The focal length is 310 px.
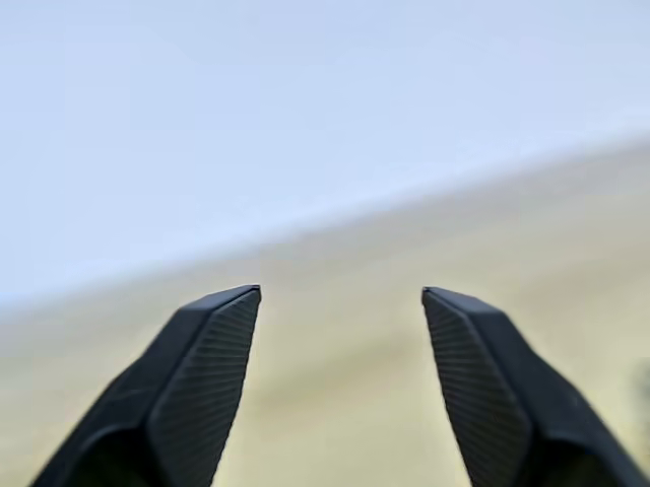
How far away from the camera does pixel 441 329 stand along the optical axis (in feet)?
0.279

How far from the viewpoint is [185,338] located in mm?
65

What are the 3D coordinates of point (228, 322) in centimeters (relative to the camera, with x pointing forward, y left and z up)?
(7.8, 2.6, -1.5)

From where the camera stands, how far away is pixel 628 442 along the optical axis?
184 mm

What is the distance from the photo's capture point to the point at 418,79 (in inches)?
25.89

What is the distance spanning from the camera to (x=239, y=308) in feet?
0.279

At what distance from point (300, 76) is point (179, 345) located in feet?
2.228

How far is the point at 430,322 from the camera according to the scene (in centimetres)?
9.5

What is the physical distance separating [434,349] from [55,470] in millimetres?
87

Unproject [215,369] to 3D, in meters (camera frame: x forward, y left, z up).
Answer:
(0.072, 0.026, -0.025)

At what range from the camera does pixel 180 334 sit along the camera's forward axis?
2.61 inches

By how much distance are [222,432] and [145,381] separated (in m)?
0.029

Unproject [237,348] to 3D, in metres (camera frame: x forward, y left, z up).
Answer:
(0.085, 0.025, -0.024)

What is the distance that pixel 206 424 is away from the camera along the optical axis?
0.068 metres

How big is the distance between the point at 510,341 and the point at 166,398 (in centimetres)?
6.7

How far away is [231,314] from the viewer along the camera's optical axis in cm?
8.0
